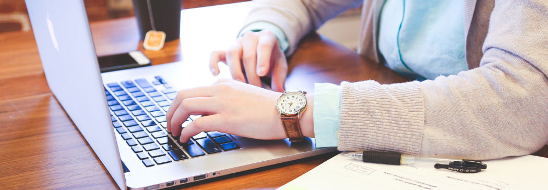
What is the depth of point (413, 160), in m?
0.507
